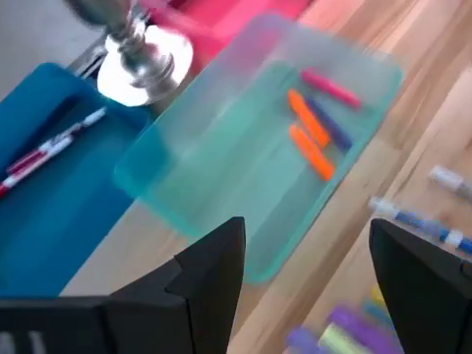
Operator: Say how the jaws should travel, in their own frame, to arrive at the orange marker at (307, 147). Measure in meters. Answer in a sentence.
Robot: The fingertips will meet the orange marker at (307, 147) after a gripper-frame move of 0.01 m right, 0.03 m down and 0.25 m forward.
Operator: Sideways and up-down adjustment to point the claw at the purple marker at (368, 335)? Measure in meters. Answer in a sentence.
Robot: Move the gripper 0.06 m right and 0.16 m down.
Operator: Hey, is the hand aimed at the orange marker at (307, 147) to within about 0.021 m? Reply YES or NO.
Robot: NO
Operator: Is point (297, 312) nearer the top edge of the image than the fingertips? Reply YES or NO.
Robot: NO.
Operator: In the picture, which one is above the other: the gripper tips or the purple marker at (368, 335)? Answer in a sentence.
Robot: The gripper tips appear above the purple marker at (368, 335) in the picture.
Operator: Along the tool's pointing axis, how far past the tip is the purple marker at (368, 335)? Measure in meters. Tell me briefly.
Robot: About 0.11 m.
